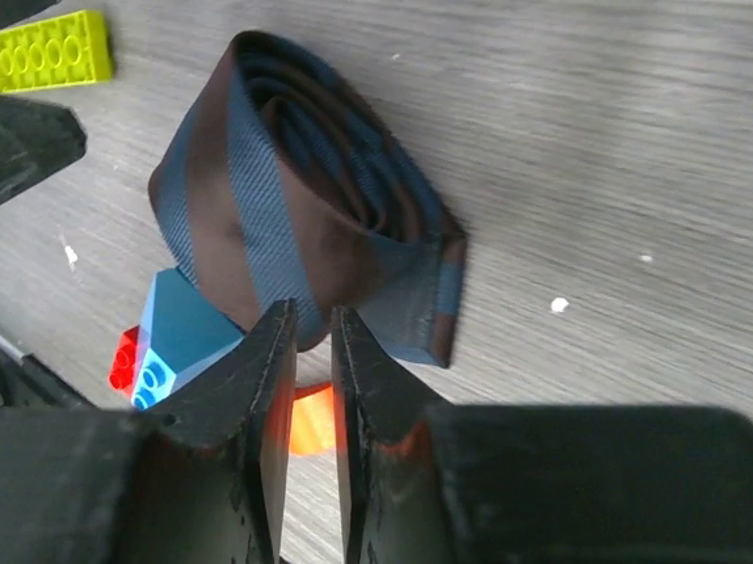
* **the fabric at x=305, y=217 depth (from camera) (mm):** 154
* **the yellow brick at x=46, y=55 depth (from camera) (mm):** 280
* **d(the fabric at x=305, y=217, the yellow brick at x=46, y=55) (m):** 0.202
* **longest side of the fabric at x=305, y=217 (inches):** 4.9
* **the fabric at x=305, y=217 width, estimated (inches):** 3.2
